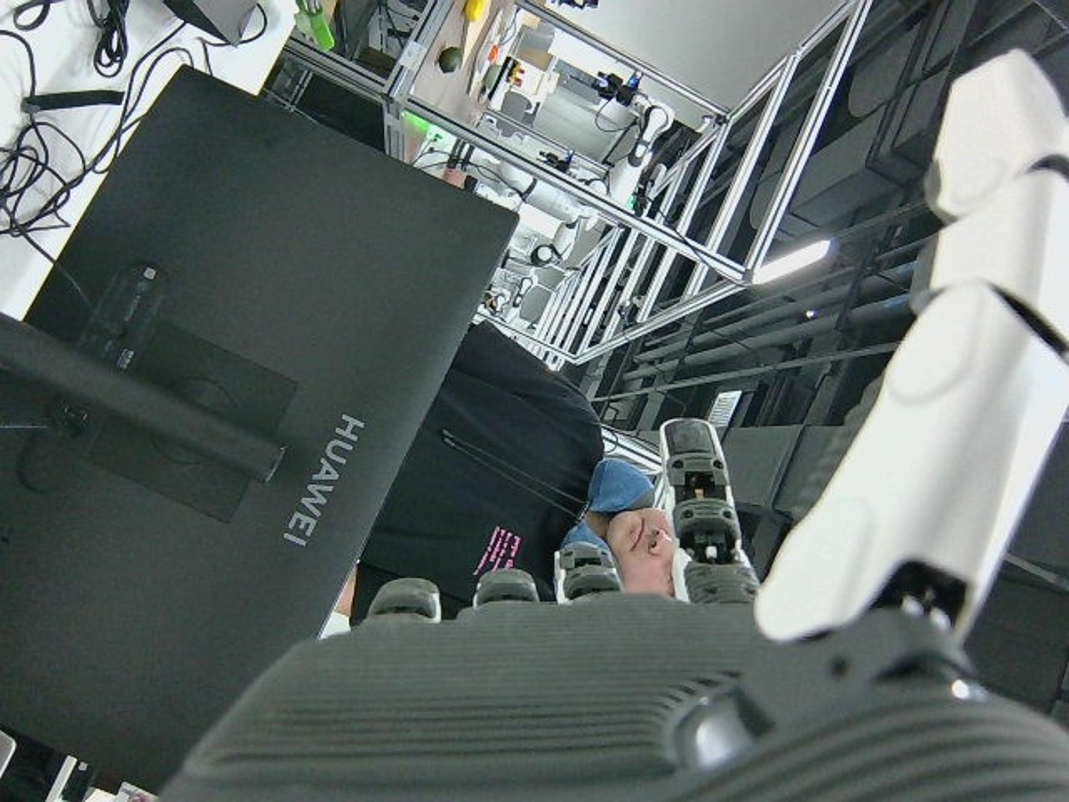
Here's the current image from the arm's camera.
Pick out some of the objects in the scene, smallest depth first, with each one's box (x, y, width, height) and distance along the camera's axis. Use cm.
- black Huawei monitor: [0, 70, 516, 719]; 62.5 cm
- black cable: [85, 0, 45, 79]; 72.7 cm

